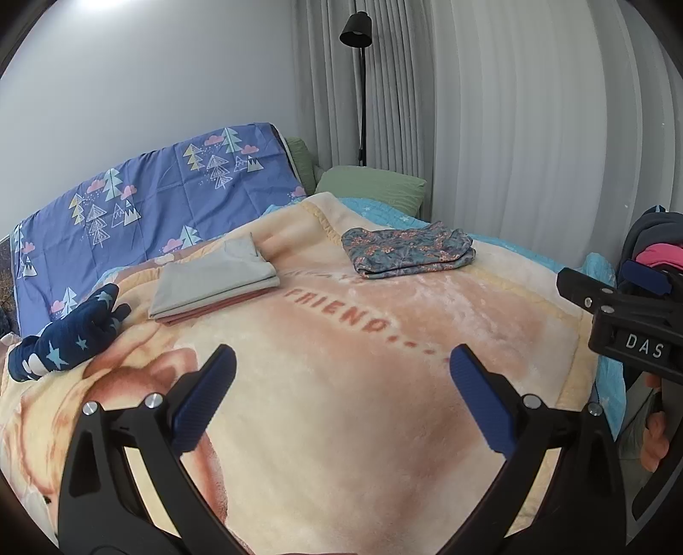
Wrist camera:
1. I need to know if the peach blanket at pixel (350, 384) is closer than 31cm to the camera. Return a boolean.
true
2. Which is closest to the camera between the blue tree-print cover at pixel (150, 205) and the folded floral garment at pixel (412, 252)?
folded floral garment
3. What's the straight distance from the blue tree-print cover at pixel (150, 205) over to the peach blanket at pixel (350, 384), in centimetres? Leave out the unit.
108.9
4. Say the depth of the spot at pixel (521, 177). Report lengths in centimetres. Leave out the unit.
68.1
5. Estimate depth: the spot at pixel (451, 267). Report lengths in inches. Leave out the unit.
15.1
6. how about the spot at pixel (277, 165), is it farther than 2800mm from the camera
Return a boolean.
false
